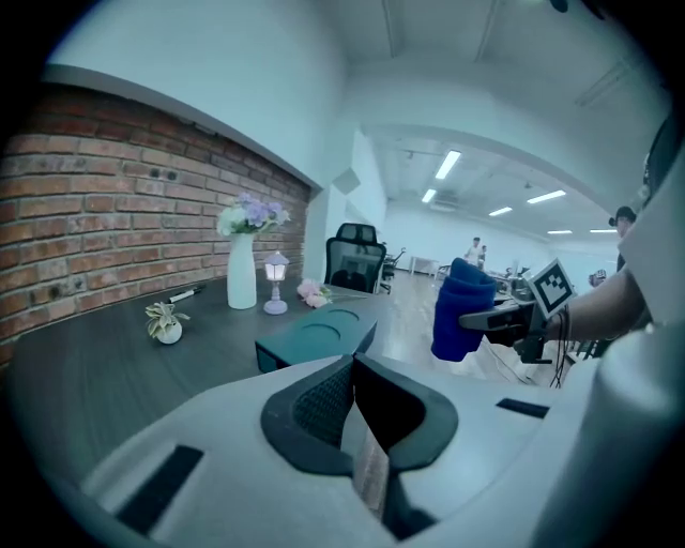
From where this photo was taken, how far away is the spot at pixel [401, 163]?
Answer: ~327.0 centimetres
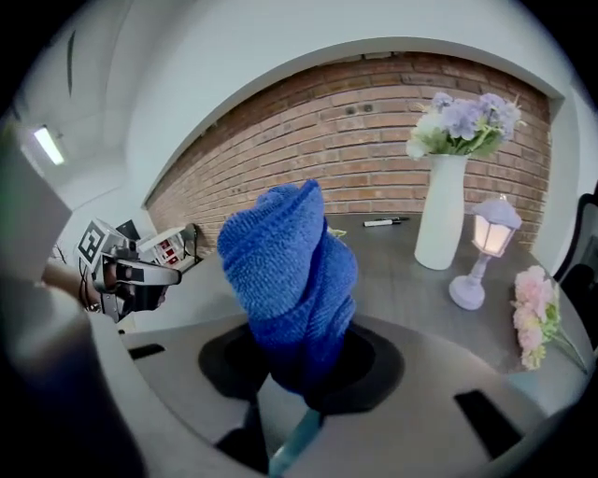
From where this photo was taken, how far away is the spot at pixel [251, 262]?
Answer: ~5.0 centimetres
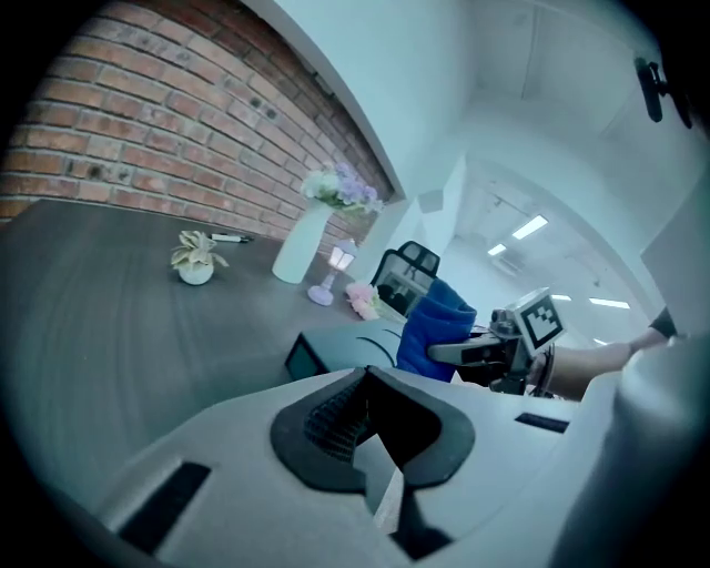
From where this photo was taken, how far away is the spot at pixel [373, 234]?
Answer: ~136.2 centimetres
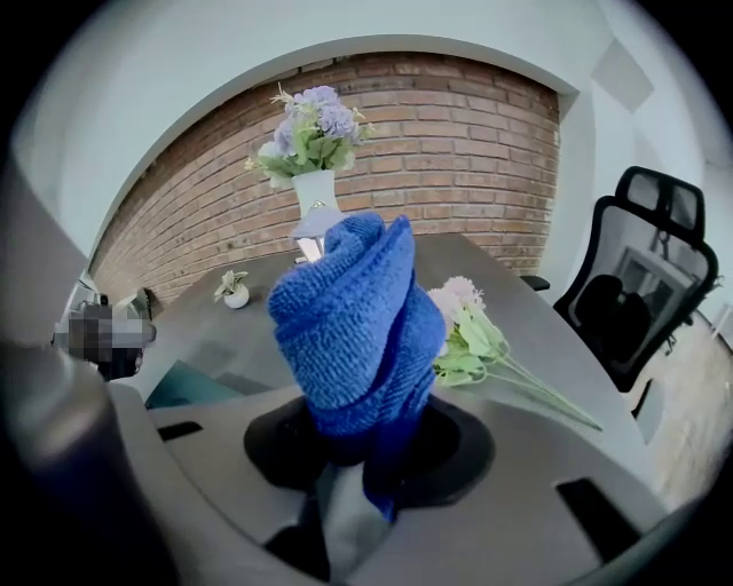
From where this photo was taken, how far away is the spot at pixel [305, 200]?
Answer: ~26.8 centimetres
